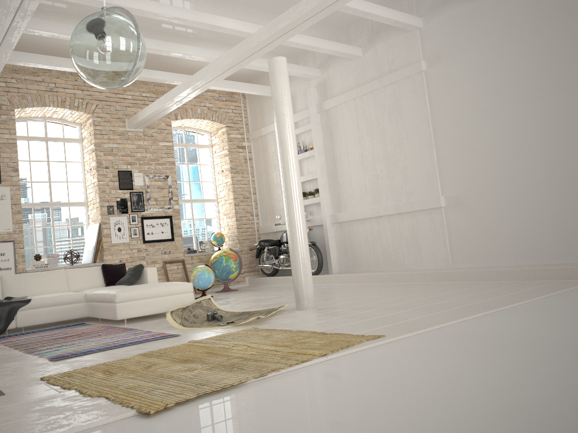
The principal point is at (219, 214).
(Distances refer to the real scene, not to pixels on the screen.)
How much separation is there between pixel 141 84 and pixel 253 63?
104 inches

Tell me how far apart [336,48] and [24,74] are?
564 cm

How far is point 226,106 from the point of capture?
1170 cm

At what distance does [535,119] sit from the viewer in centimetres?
688

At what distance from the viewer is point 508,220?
7224 mm

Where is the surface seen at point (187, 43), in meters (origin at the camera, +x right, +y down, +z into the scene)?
(-0.61, -3.22, 9.47)

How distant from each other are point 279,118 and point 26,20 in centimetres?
305

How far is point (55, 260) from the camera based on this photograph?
30.7 ft

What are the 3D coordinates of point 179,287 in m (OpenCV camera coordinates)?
(-0.55, 0.99, 6.80)

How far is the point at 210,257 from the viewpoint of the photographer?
10935 mm

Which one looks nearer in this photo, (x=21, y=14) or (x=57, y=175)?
(x=21, y=14)

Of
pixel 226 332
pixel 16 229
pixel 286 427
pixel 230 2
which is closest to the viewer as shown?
pixel 286 427

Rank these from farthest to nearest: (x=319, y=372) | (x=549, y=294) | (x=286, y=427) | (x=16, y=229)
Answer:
(x=16, y=229), (x=549, y=294), (x=319, y=372), (x=286, y=427)

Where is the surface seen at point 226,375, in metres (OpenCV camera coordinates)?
(0.04, 0.99, 3.09)

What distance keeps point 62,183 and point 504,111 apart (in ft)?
25.6

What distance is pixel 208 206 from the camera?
1190cm

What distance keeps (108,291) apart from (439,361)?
456 centimetres

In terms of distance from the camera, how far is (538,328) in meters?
3.65

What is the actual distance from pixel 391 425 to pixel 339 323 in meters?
2.65

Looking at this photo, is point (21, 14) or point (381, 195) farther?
point (381, 195)

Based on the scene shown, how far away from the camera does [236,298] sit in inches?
334

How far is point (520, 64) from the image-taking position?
23.0ft

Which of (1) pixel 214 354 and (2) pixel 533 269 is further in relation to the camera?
(2) pixel 533 269
